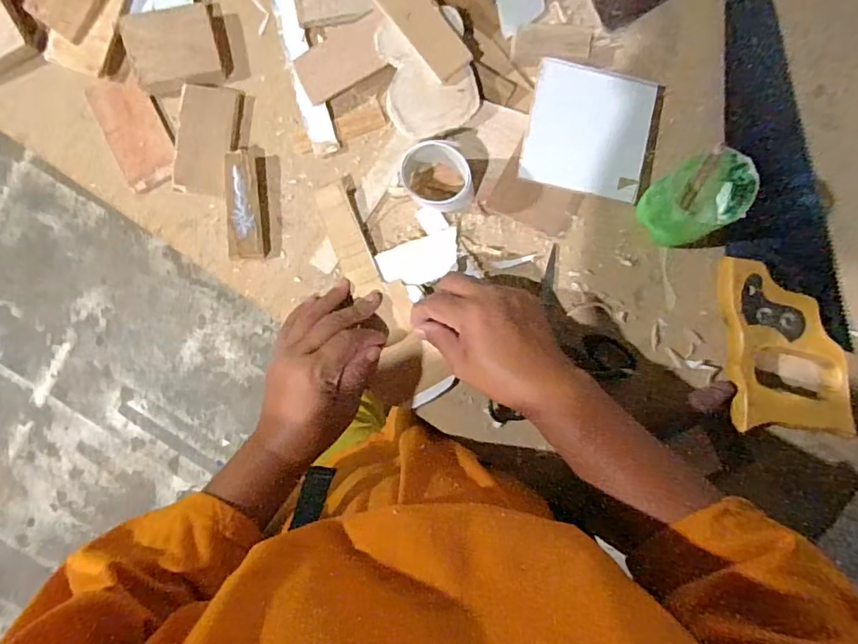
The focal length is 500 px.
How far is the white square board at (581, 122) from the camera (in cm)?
41.8
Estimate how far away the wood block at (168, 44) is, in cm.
42.9
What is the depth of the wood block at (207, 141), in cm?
43.4
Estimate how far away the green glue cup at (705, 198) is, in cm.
39.2
